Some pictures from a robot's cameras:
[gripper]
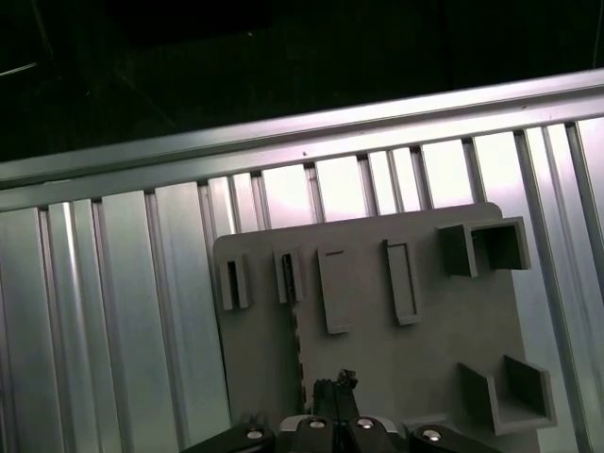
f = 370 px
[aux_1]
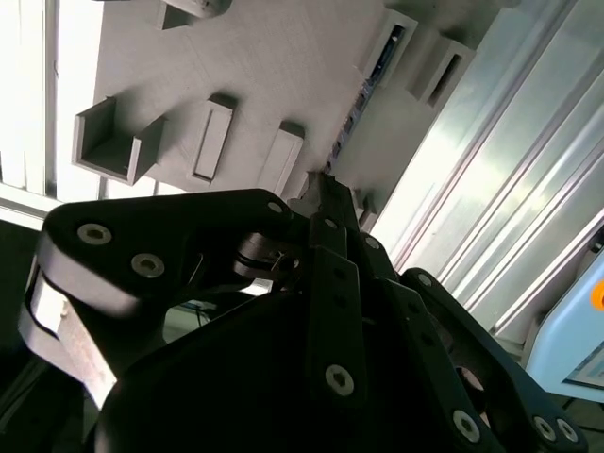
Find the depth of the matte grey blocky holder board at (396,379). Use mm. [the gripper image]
Approximately 259 mm.
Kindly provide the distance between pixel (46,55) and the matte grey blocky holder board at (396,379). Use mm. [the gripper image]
roughly 1293 mm
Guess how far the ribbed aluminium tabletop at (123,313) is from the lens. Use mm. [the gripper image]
It's roughly 264 mm from the lens.
